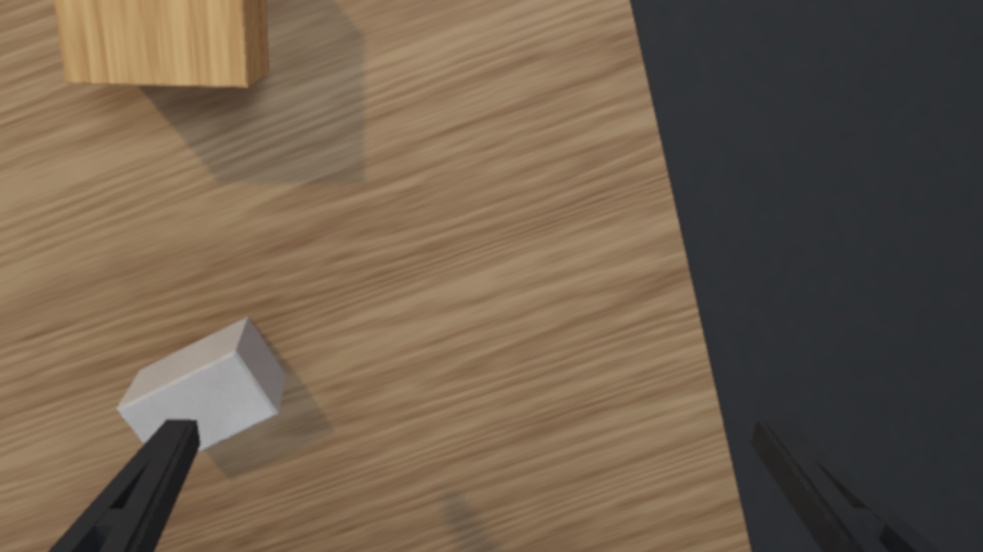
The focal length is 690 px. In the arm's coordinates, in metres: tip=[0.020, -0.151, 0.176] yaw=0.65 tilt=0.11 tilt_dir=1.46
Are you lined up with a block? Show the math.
Block: pixel (208, 386)
Where the gripper would land: (431, 260)
Offset right in the image: about -0.059 m
Offset up in the image: about -0.024 m
Image right, in the arm's axes = (cos(yaw), sin(yaw)) = (cos(0.65), sin(0.65)) = (0.796, 0.605)
Image up, in the arm's axes = (-sin(yaw), cos(yaw)) = (-0.605, 0.796)
Move = offset right * image right + offset up * image up = -0.059 * (0.796, 0.605) + (-0.024) * (-0.605, 0.796) = (-0.032, -0.055) m
Goal = tip + move = (0.020, -0.151) + (-0.032, -0.055) = (-0.012, -0.206) m
Length of the move = sqrt((-0.032)^2 + (-0.055)^2) = 0.064 m
Lined up (within 0.02 m)? 0.064 >= 0.02, so no
